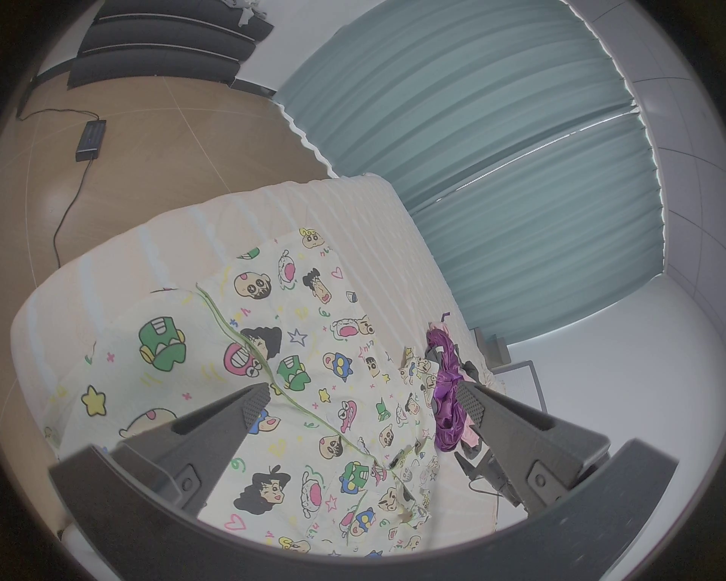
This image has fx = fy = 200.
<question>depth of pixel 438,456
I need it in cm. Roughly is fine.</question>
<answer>42 centimetres</answer>
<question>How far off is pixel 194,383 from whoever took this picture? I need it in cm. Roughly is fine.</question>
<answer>13 centimetres</answer>
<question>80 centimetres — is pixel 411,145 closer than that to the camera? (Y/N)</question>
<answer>N</answer>
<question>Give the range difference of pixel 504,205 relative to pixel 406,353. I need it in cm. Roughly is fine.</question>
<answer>73 centimetres</answer>
